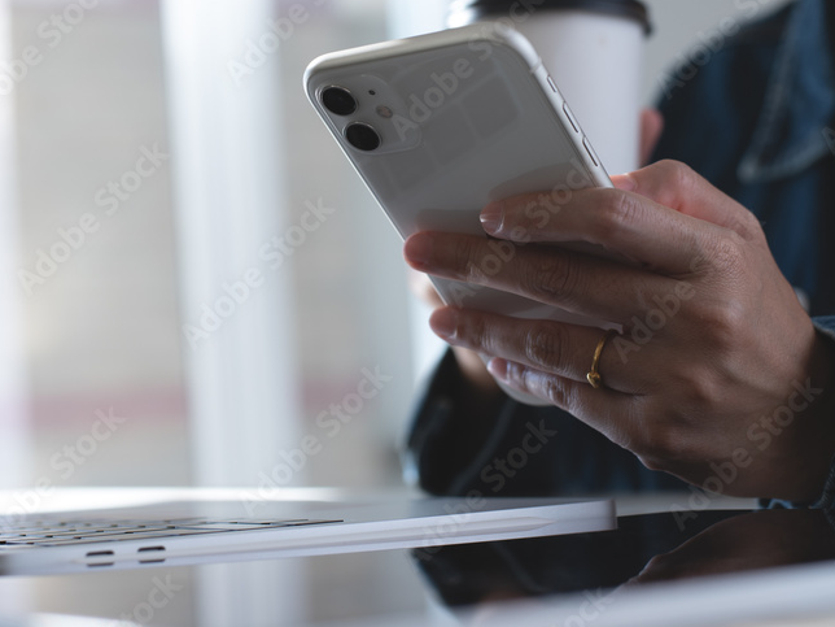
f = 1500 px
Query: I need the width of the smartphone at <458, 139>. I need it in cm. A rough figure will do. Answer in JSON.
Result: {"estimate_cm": 8}
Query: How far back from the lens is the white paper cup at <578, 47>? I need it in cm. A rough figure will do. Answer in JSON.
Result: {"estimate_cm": 70}
